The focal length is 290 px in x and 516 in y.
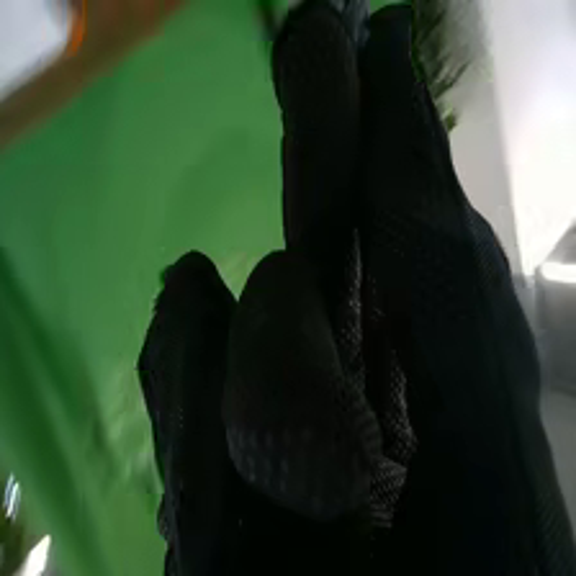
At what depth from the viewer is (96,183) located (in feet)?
3.48

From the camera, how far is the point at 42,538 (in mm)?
1121

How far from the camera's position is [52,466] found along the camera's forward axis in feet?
3.72

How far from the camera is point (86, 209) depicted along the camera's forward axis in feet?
3.53

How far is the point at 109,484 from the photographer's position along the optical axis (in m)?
1.22

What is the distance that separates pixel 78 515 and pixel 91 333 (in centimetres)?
42.9

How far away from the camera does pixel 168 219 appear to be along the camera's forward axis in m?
1.13

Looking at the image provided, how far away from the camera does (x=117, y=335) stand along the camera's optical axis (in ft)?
3.90

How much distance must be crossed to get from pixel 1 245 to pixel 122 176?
1.424 feet

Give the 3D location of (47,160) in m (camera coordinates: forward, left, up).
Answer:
(1.018, 0.860, 0.249)

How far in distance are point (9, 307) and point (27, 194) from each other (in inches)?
9.77

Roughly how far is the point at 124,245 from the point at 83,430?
469 millimetres

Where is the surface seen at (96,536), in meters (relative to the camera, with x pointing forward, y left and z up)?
(1.210, 0.817, -0.592)

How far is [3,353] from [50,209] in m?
0.34

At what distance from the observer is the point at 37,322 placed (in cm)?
109.5

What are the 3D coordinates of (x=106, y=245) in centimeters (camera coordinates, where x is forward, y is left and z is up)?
(112.0, 71.5, 8.8)

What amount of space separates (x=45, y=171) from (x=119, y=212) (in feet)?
0.81

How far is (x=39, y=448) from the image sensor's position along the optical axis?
3.650ft
